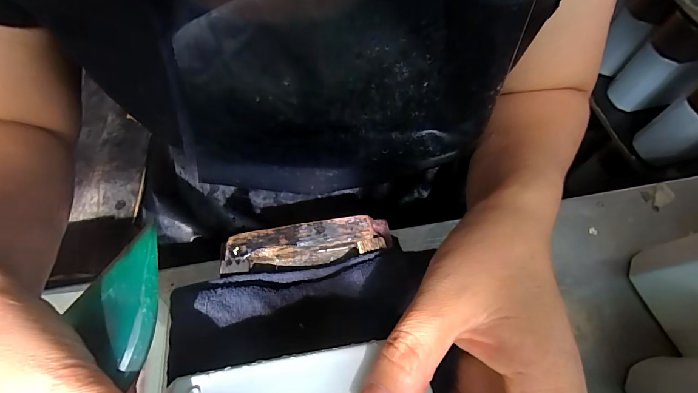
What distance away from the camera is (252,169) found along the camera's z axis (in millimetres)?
257

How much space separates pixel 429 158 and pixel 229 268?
0.152m

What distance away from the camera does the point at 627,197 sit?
0.309 m

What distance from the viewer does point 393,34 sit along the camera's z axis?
19.1cm

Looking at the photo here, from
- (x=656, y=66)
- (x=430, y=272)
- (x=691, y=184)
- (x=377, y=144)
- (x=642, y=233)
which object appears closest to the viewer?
(x=430, y=272)

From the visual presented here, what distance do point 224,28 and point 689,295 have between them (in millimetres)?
338

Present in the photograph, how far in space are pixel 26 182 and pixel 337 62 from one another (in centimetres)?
20.1

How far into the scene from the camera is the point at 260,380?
0.459ft

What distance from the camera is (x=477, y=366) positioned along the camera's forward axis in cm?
16.1

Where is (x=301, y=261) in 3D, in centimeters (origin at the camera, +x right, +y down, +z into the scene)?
(-3.1, 4.3, 23.2)

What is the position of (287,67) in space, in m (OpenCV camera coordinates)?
(-0.035, -0.073, 0.198)

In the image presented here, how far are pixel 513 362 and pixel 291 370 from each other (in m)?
0.083

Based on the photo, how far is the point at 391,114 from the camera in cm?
22.3

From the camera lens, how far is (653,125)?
0.431 metres

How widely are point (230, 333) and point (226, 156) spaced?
11.6cm

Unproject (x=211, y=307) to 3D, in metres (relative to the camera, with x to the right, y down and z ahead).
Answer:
(-0.072, 0.058, 0.186)

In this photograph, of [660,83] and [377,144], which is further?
[660,83]

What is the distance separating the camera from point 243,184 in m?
0.271

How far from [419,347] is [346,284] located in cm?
8.2

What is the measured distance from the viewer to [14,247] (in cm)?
17.4

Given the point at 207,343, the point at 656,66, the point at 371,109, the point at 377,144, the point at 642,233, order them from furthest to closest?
the point at 656,66 → the point at 642,233 → the point at 377,144 → the point at 371,109 → the point at 207,343

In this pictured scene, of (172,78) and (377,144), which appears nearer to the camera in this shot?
(172,78)

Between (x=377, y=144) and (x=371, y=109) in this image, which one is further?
(x=377, y=144)
